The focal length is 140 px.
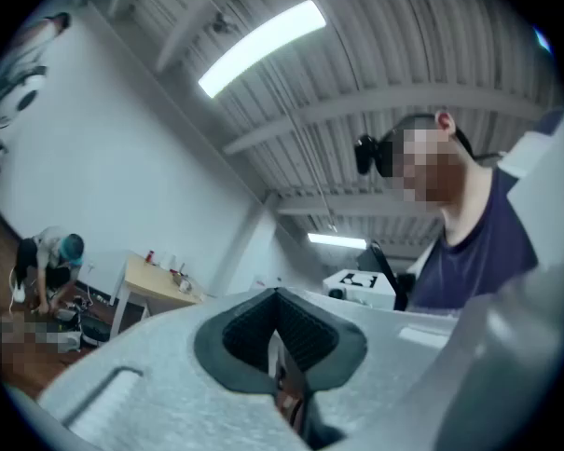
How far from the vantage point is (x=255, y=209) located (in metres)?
3.010

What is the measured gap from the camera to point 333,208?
7.667 ft

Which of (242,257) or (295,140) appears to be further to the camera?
(242,257)

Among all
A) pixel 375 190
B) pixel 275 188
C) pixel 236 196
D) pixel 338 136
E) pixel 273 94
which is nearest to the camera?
pixel 273 94

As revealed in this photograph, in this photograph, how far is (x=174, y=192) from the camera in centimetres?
159.3

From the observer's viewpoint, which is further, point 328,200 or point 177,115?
point 328,200

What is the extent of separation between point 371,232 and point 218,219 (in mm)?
3517

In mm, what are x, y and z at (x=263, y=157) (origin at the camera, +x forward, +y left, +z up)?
(2328, 327, 1218)

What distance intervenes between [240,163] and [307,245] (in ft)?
10.891

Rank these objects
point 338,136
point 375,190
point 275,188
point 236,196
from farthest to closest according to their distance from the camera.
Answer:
point 275,188
point 236,196
point 375,190
point 338,136

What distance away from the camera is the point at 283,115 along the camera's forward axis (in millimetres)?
1522

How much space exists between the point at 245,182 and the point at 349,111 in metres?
2.036

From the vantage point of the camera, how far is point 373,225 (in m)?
2.950

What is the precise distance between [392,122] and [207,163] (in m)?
2.543

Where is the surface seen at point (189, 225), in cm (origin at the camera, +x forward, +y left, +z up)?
(184.9, 135.8, 0.0)

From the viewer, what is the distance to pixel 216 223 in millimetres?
2254

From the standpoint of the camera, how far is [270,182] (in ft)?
9.636

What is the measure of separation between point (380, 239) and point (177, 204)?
4441 millimetres

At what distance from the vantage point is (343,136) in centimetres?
154.2

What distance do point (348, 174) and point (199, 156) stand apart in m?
2.330

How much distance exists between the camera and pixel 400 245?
3015 mm

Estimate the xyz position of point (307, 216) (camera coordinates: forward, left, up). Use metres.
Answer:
(3.637, -0.658, 0.231)

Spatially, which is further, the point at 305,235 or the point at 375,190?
the point at 305,235
